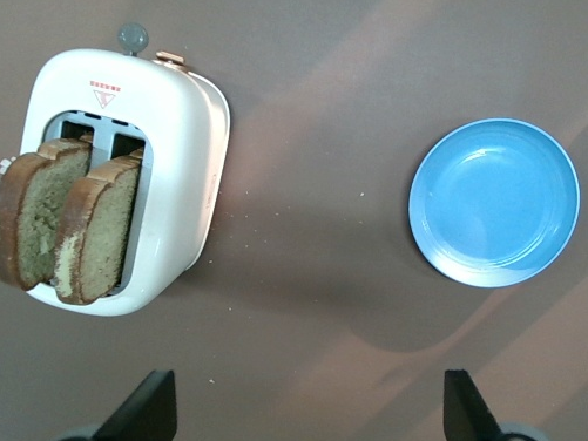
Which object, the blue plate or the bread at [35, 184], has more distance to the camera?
blue plate
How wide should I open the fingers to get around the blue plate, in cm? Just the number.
19.9
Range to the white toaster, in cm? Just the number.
35.8
